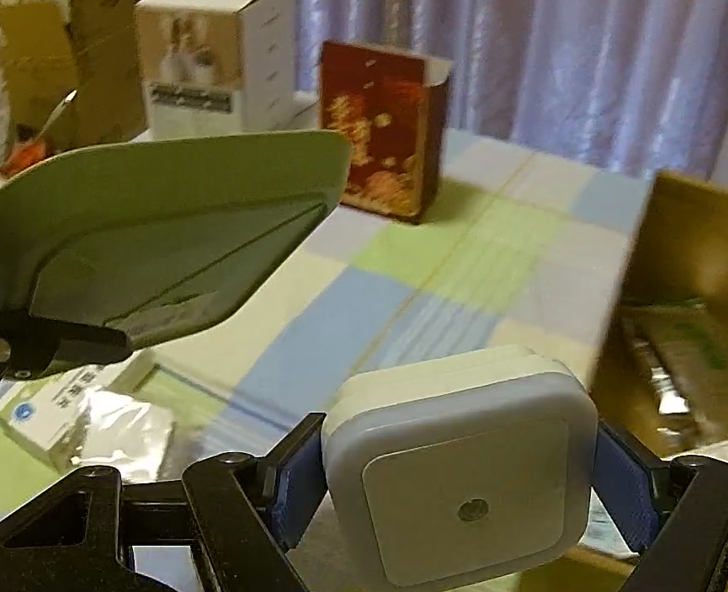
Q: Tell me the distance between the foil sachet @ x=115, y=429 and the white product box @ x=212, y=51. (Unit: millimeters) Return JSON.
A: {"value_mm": 384}
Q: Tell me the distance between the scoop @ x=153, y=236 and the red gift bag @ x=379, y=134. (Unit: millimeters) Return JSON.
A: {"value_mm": 412}
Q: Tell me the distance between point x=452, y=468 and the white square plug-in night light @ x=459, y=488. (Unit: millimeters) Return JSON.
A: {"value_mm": 5}
